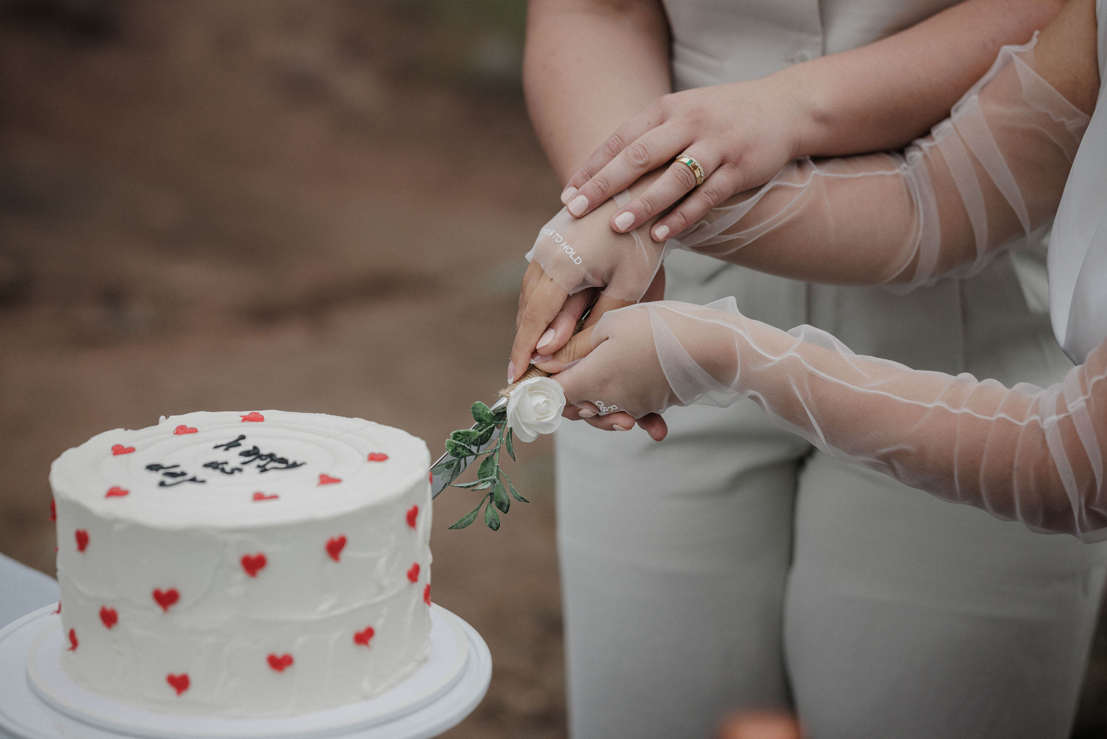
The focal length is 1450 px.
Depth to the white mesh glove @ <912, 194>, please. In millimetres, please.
It's about 1022 millimetres away.
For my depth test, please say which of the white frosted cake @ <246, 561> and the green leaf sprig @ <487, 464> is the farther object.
My answer is the green leaf sprig.
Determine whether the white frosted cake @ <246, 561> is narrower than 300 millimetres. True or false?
true
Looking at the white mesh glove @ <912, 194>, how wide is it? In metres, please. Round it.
Something like 0.09 metres.
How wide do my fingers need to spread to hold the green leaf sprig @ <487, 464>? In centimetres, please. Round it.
6 centimetres or so.
